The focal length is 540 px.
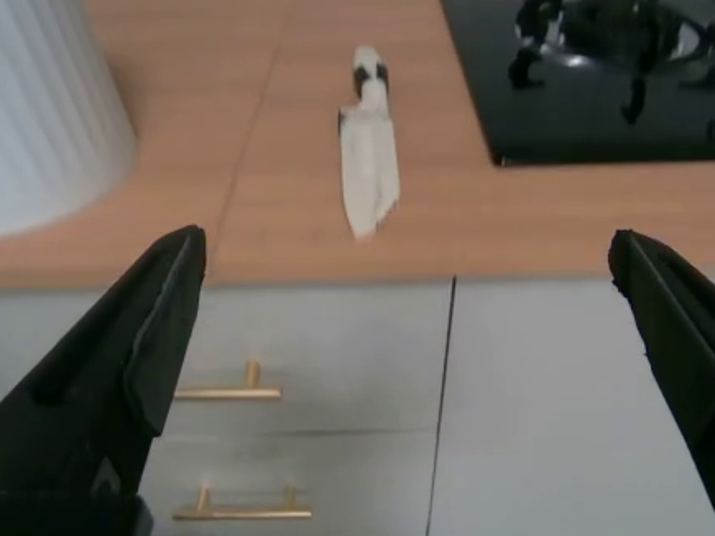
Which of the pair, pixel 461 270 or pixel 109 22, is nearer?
pixel 461 270

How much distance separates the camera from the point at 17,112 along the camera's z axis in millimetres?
323

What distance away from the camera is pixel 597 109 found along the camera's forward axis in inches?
17.76

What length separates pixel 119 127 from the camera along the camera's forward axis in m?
0.39

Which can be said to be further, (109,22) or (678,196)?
(109,22)

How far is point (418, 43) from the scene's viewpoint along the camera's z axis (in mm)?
571

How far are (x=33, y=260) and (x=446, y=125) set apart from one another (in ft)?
1.05

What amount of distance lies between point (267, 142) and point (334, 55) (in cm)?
18.0

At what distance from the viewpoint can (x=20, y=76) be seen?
12.37 inches

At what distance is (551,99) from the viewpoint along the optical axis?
0.47 meters

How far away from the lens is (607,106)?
1.491ft

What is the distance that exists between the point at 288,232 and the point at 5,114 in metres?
0.18

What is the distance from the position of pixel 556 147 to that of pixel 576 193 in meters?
0.05

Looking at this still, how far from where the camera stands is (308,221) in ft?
1.21

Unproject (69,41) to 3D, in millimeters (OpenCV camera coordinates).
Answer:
(-179, -141, 333)

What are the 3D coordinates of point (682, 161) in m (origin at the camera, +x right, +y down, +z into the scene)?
(0.248, -0.081, 0.397)

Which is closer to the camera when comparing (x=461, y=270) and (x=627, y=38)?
(x=461, y=270)

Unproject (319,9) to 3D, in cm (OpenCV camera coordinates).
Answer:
(-4.6, -31.9, 65.4)

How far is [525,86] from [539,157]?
11.5cm

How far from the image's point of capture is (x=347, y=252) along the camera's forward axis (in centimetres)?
34.9

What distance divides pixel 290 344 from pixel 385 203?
0.14 m
